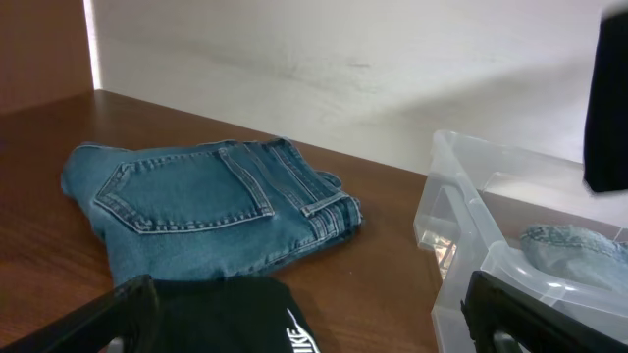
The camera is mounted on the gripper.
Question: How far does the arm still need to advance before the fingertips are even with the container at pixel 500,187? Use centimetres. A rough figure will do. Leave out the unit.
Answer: 31

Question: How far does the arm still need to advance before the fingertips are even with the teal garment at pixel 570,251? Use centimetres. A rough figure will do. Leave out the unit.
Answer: 24

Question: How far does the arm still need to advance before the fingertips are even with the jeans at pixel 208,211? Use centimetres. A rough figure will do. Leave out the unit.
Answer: 19

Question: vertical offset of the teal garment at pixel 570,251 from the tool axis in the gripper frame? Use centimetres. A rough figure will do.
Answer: 18 down

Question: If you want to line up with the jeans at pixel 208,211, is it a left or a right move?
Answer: left

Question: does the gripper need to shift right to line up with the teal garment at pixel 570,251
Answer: yep

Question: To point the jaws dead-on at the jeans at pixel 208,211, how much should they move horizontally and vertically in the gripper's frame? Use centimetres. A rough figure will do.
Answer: 10 left and 9 down

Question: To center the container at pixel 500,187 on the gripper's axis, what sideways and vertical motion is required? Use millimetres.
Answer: 250 right and 128 down

